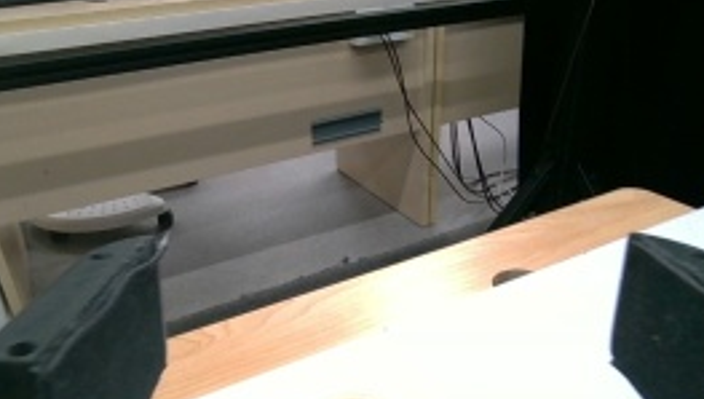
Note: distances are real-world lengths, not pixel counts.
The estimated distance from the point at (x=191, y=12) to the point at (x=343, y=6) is 0.3 meters.
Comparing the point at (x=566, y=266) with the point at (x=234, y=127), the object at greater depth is the point at (x=234, y=127).
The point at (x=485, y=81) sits 1.7 meters from the camera.
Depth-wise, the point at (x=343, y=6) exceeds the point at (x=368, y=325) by 0.9 meters.
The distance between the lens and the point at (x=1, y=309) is 1.3 meters.
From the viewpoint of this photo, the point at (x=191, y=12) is 1.2 meters away.
